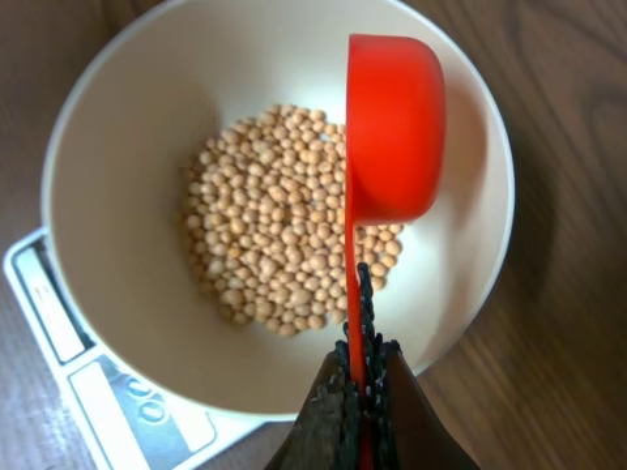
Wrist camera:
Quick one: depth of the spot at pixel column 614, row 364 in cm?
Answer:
About 22.7 cm
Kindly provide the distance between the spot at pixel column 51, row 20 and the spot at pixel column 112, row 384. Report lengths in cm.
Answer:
About 23.5 cm
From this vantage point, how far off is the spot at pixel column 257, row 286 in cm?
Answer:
About 20.4 cm
